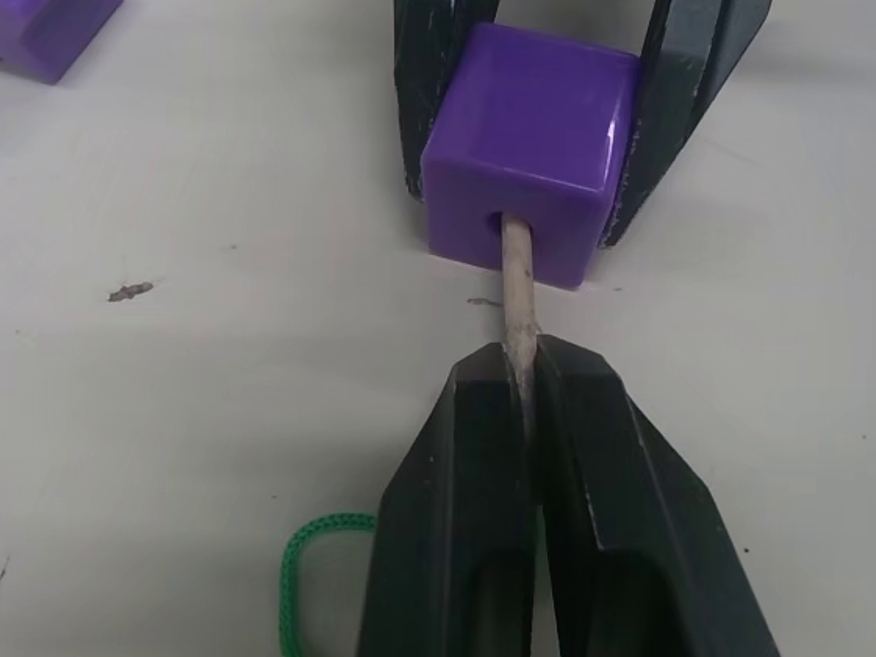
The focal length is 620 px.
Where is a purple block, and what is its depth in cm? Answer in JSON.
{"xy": [531, 133], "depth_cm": 9.1}
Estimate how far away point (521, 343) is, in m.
0.096
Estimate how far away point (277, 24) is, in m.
0.135
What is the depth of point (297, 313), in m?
0.105
